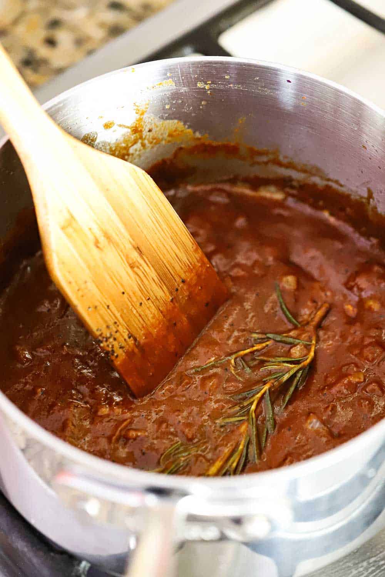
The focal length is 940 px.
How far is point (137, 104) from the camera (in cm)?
39.1
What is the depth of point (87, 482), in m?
0.272
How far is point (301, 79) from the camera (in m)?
0.370
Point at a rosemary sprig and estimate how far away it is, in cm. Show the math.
Pixel: (255, 396)
Edge pixels: (175, 472), (322, 304)
Apparent size = √((322 − 175)² + (472 − 304)²) = 223 px
True size ≈ 8.5 cm
Depth = focal length × true size / apparent size = 940 × 8.5 / 223 = 35.8 cm
